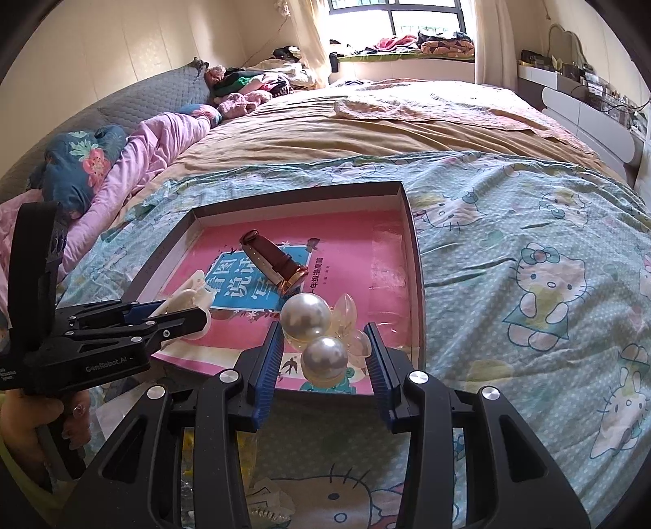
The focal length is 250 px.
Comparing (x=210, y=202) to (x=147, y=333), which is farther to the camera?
(x=210, y=202)

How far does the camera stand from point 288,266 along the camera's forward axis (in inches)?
7.75

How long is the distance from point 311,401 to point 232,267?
180mm

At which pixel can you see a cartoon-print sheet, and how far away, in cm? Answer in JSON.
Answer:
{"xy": [529, 244], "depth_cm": 18.8}

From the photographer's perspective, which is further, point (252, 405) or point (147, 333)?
point (147, 333)

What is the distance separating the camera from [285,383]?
0.165 meters

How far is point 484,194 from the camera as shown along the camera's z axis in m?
0.257

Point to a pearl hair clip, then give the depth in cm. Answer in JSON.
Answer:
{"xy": [313, 325], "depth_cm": 10.7}

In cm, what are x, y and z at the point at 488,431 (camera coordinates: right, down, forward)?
(4.5, 4.4, 4.6)

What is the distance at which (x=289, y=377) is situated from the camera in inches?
6.62

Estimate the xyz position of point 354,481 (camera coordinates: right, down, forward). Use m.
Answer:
(0.019, 0.132, 0.111)

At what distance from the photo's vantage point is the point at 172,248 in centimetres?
30.2

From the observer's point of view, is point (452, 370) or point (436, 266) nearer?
point (452, 370)

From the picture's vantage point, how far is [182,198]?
1.605 feet

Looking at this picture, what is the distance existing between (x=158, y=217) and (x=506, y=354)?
61.9 centimetres

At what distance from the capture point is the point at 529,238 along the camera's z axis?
0.632ft

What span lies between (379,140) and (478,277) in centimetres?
37.8

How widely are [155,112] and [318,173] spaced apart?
1668 millimetres

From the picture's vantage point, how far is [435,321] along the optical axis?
17.4 cm
